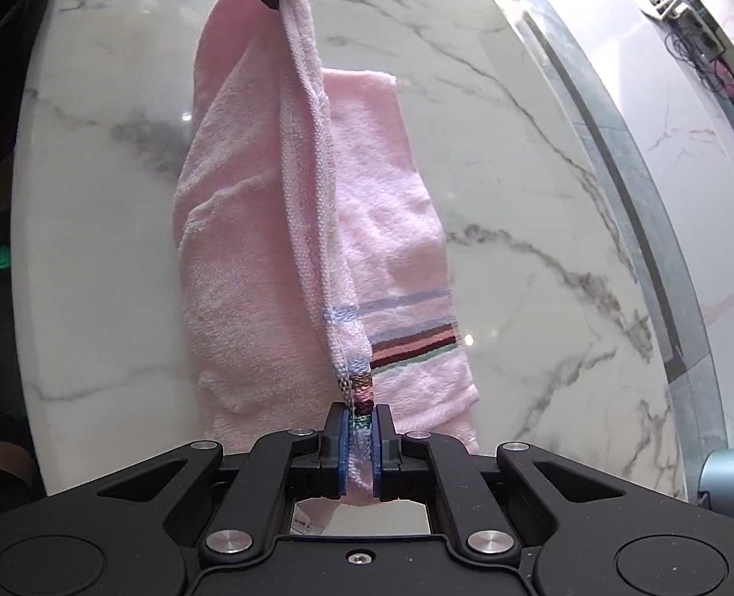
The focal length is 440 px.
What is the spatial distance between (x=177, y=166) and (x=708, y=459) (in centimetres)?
151.1

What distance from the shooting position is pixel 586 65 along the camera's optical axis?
1.310 meters

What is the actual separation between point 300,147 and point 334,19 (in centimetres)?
33.5

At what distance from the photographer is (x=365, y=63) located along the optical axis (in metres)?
0.392

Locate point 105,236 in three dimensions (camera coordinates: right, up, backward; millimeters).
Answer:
(-182, 44, -271)

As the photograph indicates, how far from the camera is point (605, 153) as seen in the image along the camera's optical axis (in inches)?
46.02

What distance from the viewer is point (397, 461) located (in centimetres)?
9.6

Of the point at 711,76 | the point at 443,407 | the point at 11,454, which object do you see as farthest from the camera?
the point at 711,76

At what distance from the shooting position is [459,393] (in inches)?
12.13

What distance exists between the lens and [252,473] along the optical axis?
7.8cm

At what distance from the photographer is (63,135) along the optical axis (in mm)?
276

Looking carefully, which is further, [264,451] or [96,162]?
[96,162]

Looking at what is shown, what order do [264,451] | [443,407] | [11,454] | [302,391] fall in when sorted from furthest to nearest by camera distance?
1. [11,454]
2. [443,407]
3. [302,391]
4. [264,451]

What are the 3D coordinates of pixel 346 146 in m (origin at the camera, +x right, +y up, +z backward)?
(-0.016, 0.116, -0.327)

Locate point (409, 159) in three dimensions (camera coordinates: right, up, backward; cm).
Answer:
(3.4, 11.1, -34.3)

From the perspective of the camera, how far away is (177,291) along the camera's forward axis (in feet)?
0.917

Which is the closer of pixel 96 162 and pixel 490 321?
pixel 96 162

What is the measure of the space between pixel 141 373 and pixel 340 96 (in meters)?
0.259

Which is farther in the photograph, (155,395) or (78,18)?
(78,18)

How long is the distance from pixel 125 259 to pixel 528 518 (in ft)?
0.944

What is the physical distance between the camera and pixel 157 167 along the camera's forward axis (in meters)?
0.296

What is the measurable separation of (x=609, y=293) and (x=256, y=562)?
0.458 metres

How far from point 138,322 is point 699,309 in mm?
1518
